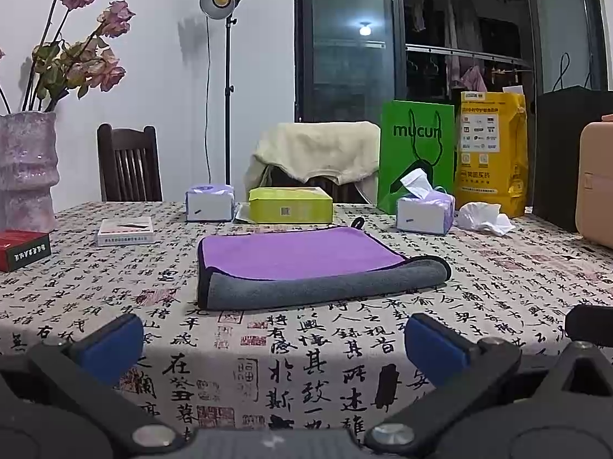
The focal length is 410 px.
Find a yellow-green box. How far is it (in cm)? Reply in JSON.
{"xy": [291, 203], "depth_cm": 82.2}
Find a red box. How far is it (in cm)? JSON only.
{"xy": [7, 250], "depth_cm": 48.2}
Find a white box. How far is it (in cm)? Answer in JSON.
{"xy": [125, 230], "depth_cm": 66.1}
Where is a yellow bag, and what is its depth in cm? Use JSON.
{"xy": [492, 153], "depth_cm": 88.2}
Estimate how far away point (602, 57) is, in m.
2.122
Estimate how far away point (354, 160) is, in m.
1.765
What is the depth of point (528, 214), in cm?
93.9
